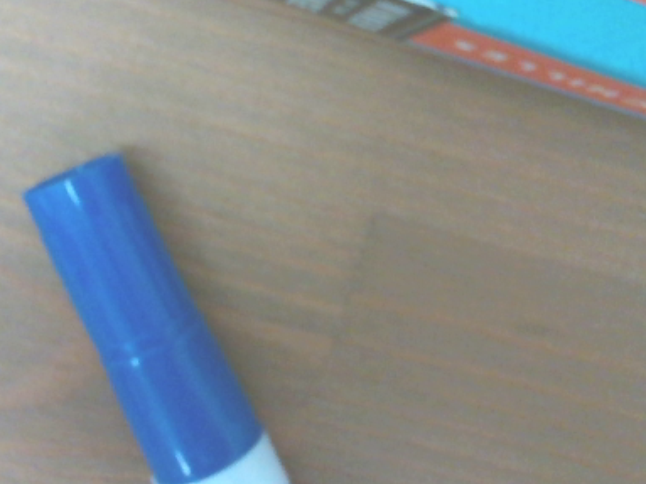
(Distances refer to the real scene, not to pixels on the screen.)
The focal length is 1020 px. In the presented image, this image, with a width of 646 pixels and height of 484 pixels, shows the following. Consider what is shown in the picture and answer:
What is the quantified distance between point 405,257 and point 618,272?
3.0 cm

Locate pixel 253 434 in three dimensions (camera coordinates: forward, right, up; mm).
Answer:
(127, -9, -24)

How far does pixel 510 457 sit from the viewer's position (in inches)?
5.78

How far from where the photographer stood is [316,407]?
0.461ft

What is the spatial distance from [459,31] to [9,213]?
2.37 inches

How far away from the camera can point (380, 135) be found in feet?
0.440

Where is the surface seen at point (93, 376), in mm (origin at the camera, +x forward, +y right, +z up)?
(134, -30, -18)

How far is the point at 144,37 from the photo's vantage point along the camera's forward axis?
0.415ft

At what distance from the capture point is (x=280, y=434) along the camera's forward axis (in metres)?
0.141

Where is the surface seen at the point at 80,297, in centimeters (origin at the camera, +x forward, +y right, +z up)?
(12.2, -2.9, -0.7)

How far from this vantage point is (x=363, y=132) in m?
0.134

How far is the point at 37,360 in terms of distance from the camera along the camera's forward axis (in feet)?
0.435

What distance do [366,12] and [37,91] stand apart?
4.3cm

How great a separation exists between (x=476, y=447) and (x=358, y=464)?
17 mm

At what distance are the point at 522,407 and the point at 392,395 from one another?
1.9 cm

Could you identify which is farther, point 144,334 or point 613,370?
point 613,370

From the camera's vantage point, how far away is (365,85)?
5.22 inches

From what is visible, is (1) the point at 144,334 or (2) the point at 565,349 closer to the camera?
(1) the point at 144,334

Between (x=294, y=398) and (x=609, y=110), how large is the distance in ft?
0.188

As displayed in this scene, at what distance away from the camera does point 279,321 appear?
0.450 feet
